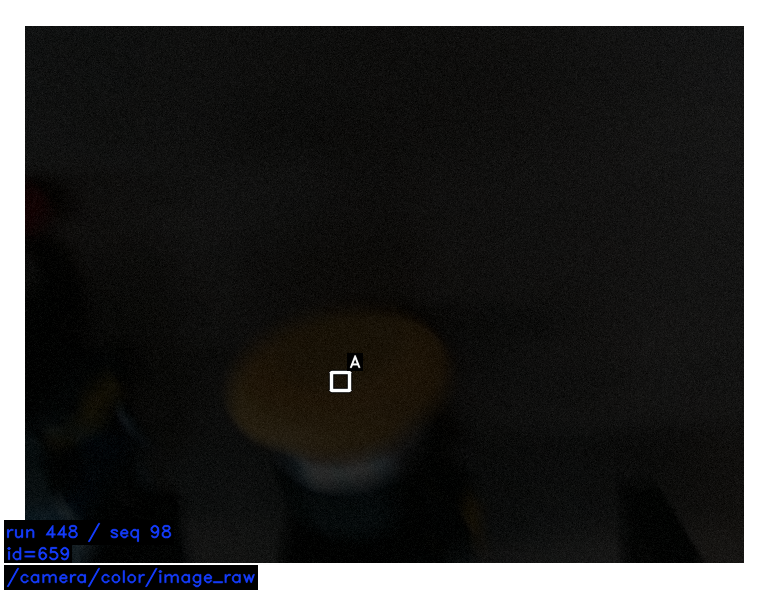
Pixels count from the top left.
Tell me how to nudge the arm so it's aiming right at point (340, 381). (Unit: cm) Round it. Adjust 1 cm to the left and 4 cm up.
